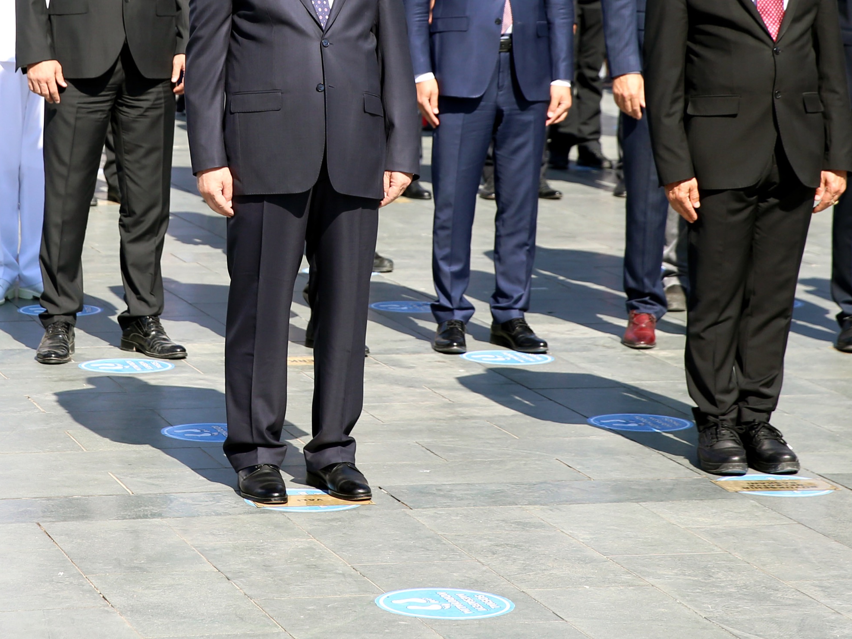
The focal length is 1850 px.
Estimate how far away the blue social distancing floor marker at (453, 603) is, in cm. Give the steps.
Edges: (375, 603), (514, 604)
Physical span parallel to the image plane ≈ 33.9 cm
Apparent span = √((514 - 375)² + (604 - 603)²) = 139 px
Depth = focal length × physical span / apparent span = 1850 × 33.9 / 139 = 451.2 cm
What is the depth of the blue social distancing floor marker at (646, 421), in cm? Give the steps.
Edges: (589, 423), (691, 423)
Physical span parallel to the image plane ≈ 35.9 cm
Apparent span = 691 - 589 = 102 px
Depth = focal length × physical span / apparent span = 1850 × 35.9 / 102 = 651.1 cm
